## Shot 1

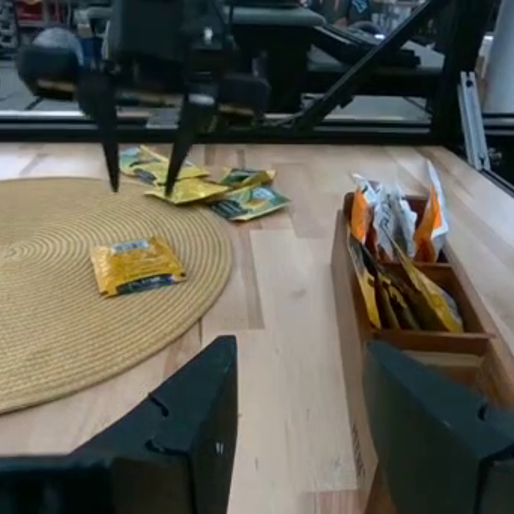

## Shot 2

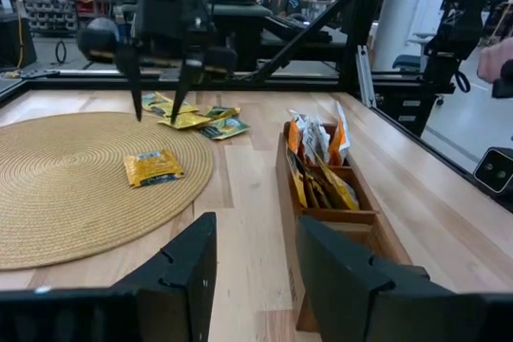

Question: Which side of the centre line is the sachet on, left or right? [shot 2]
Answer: left

